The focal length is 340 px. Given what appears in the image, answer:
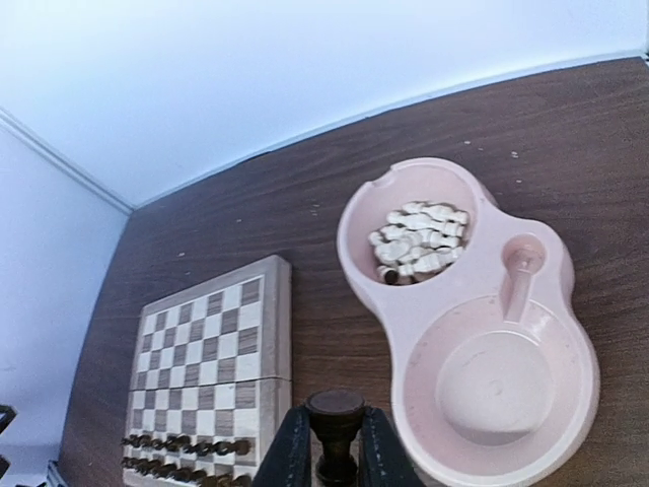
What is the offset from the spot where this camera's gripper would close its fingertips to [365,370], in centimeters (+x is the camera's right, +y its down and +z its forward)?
(3.1, 6.3, 20.3)

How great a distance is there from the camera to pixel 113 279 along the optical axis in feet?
2.275

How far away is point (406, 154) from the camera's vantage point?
398mm

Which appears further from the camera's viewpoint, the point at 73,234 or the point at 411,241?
the point at 73,234

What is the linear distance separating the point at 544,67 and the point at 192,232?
0.609 m

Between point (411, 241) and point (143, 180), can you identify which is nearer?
point (411, 241)

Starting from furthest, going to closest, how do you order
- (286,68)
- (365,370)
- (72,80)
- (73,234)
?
(73,234) > (72,80) > (286,68) > (365,370)

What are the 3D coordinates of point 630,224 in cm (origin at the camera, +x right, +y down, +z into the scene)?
(26.1, -1.4, 21.9)

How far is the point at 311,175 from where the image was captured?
47.3 centimetres

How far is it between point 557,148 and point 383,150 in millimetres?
211

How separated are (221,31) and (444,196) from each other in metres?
0.373

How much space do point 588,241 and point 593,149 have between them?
0.107 meters

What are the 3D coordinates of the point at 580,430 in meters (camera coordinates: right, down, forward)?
(0.151, 0.114, 0.146)

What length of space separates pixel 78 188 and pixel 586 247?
3.404 ft

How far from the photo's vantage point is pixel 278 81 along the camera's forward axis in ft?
1.560

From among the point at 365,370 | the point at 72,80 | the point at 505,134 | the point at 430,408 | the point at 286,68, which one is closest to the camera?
the point at 430,408

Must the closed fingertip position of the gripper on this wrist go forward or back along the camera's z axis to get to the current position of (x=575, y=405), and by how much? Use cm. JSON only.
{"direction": "forward", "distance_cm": 6.4}

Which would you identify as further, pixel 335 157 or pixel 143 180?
pixel 143 180

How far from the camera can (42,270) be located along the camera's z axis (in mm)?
626

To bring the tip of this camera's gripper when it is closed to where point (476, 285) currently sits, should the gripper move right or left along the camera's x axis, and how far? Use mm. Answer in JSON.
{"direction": "right", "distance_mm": 103}

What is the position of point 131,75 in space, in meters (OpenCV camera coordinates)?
(-0.342, -0.285, 0.479)

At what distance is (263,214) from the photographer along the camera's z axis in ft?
1.597

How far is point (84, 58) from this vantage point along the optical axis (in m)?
0.441

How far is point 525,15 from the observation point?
0.312 metres

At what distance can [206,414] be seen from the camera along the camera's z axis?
0.329 metres

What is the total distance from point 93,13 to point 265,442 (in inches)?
24.72

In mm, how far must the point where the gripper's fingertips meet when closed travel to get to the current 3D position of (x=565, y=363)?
182
